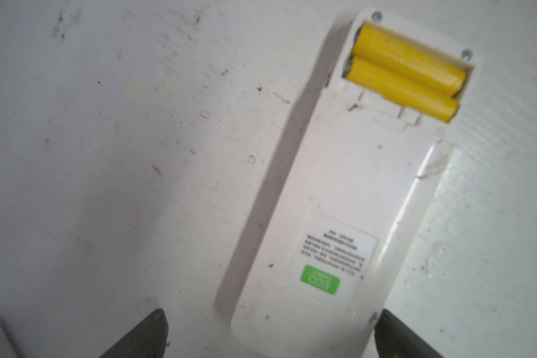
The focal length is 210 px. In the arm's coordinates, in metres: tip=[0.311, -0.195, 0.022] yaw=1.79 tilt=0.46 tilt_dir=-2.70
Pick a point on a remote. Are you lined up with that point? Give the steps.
Remote: at (333, 196)
Going straight down, the gripper lands at: (263, 319)
Offset right in the picture ~ 0.029 m
Offset up in the picture ~ 0.052 m
Picture right, in the arm's axes = (cos(yaw), sin(yaw)) = (cos(1.79), sin(1.79)) = (-0.217, 0.976)
Picture up, in the arm's axes = (-sin(yaw), cos(yaw)) = (-0.976, -0.217)
Move = offset right * picture right + offset up * picture up = 0.029 * (-0.217, 0.976) + 0.052 * (-0.976, -0.217) = (-0.057, 0.017) m
Target = tip + move = (0.311, -0.195) + (-0.057, 0.017) = (0.254, -0.178) m
Length of the move = sqrt((-0.057)**2 + 0.017**2) = 0.059 m
Lined up (within 0.02 m)? 0.059 >= 0.02, so no
